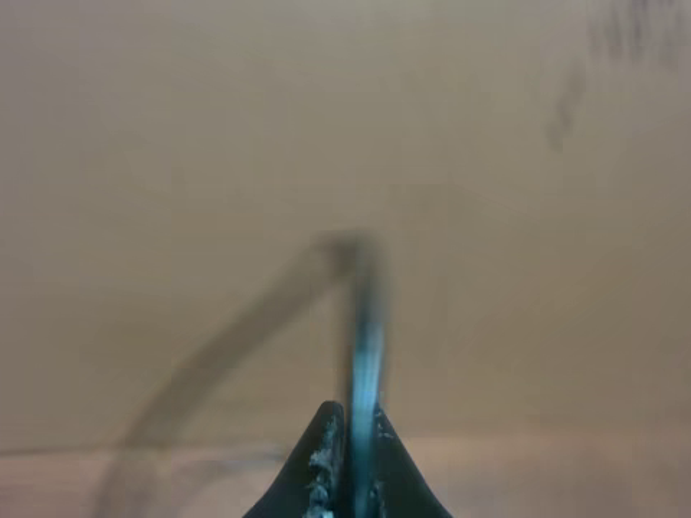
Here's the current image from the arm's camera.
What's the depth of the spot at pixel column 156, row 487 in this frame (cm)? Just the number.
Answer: 64.5
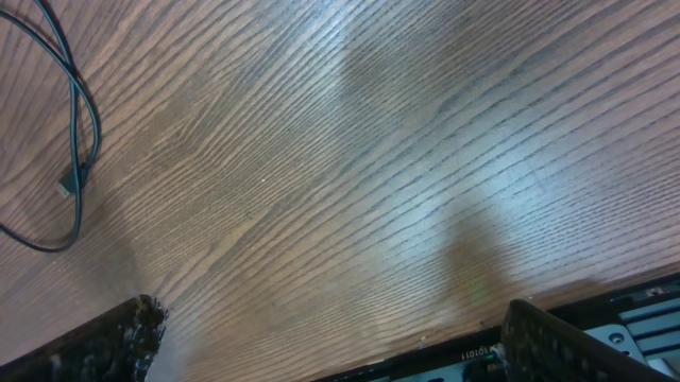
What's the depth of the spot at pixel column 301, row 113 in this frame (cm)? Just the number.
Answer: 23.8
